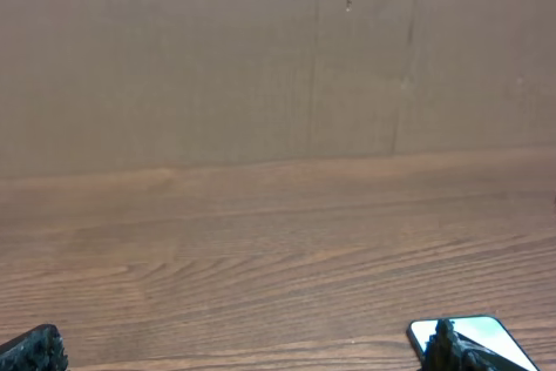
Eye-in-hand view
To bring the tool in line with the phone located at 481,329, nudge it right.
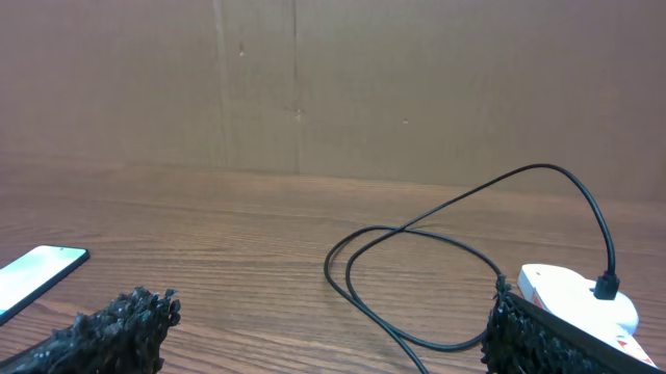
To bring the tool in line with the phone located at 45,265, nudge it left.
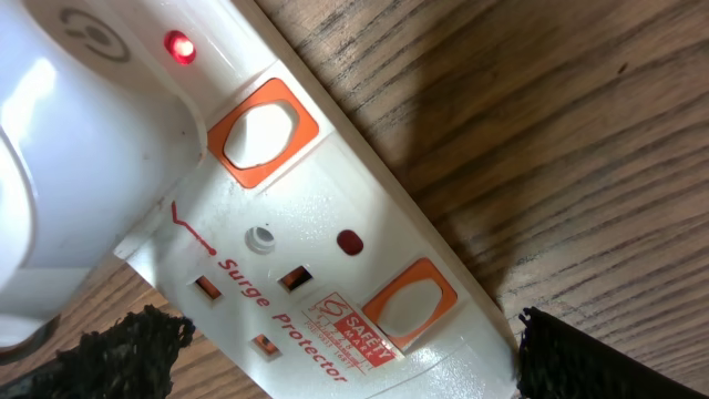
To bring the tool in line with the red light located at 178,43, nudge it left.
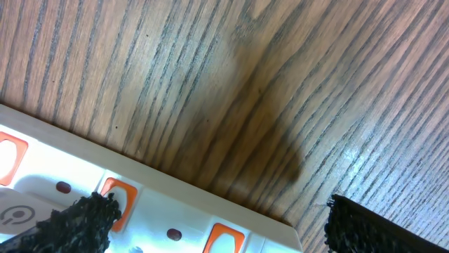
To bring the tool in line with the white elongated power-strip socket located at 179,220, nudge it left.
